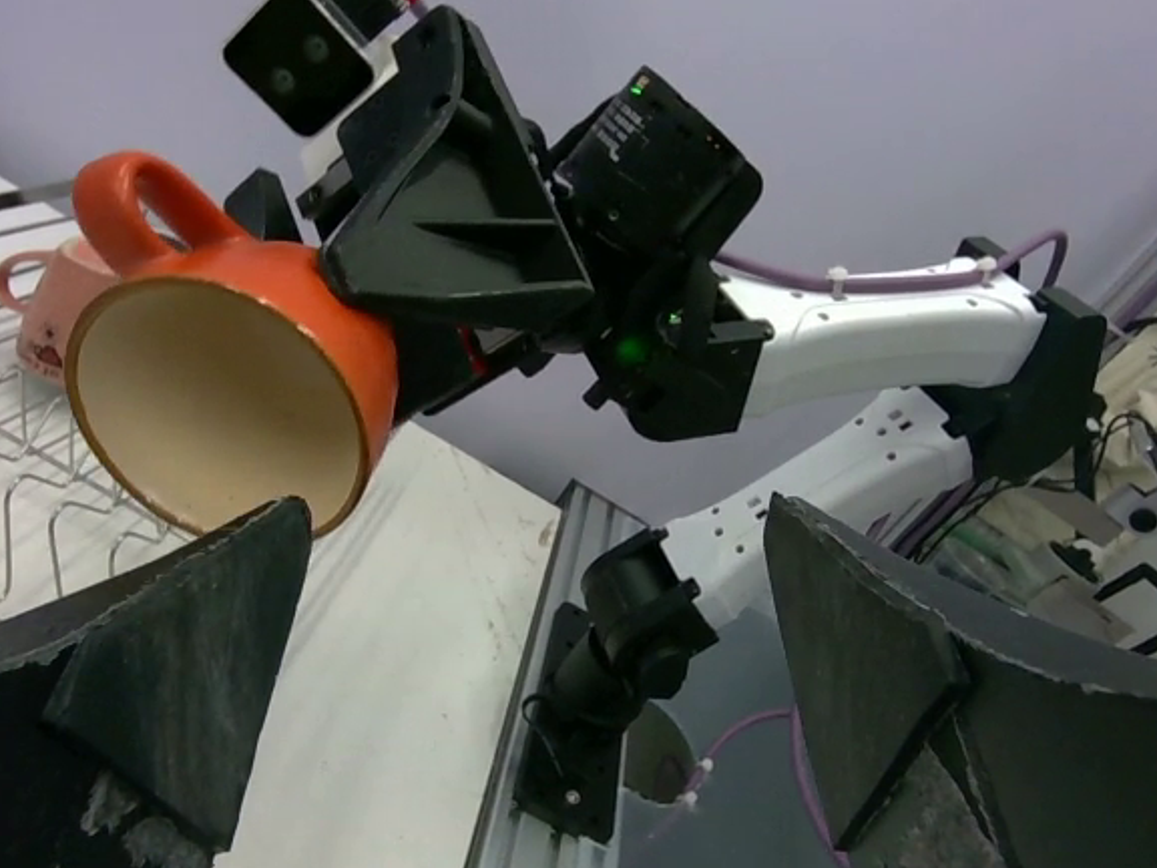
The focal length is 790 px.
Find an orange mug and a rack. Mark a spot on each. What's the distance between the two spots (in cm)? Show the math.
Orange mug: pixel (232, 388), depth ≈ 16.0 cm
Rack: pixel (27, 523), depth ≈ 46.4 cm
Gap across the image ≈ 26.6 cm
Depth gap = 46.4 - 16.0 = 30.4 cm
Total distance = √(gap across the image² + depth gap²) = √(26.6² + 30.4²) = 40.4 cm
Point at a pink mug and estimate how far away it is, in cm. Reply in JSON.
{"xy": [75, 276], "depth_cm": 49.6}
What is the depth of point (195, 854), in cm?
10.6
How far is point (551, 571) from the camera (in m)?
0.698
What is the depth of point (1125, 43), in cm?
60.9
